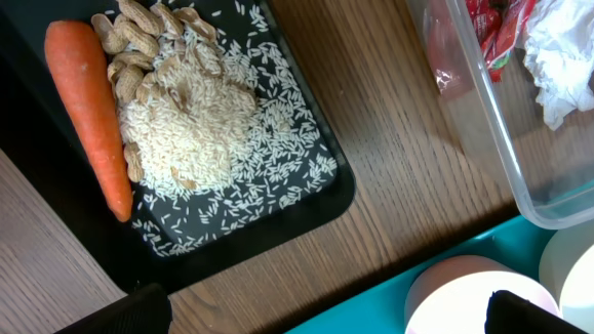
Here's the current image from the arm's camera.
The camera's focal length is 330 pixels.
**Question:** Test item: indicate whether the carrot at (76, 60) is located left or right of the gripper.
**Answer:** Left

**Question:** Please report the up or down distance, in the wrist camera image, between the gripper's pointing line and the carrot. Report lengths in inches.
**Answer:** Up: 2 inches

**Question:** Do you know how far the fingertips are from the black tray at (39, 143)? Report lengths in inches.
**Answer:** 10 inches

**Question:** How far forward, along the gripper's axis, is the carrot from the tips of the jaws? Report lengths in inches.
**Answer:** 5 inches

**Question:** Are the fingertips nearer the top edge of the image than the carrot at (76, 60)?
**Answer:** No

